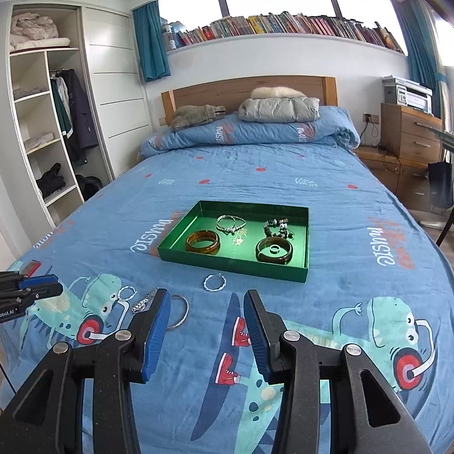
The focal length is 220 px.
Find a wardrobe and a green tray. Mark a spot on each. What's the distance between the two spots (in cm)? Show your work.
Wardrobe: at (113, 86), depth ≈ 136.8 cm
Green tray: at (263, 212), depth ≈ 53.5 cm
Difference in the image plane ≈ 154.7 cm
Depth difference = 136.8 - 53.5 = 83.3 cm
Distance = sqrt(difference in the image plane^2 + depth difference^2) = sqrt(154.7^2 + 83.3^2) = 175.7 cm
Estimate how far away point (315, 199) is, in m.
0.586
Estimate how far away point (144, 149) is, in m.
1.505
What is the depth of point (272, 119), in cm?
117.7
